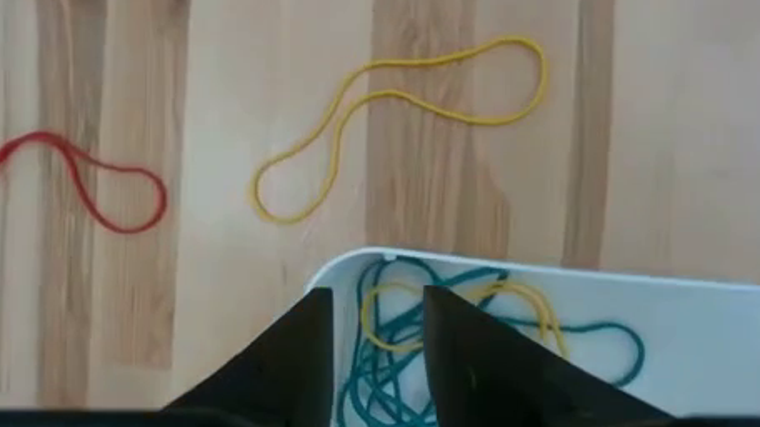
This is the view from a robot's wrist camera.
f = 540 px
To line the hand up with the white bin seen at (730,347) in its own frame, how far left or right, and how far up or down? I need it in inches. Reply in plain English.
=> The alignment correction needed for the white bin seen at (730,347) in the end effector's frame is 6.2 inches to the right and 2.9 inches down.
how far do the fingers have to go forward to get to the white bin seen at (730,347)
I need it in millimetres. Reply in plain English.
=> Projected onto the approach axis, the distance from the fingertips to the white bin seen at (730,347) comes to 98 millimetres.
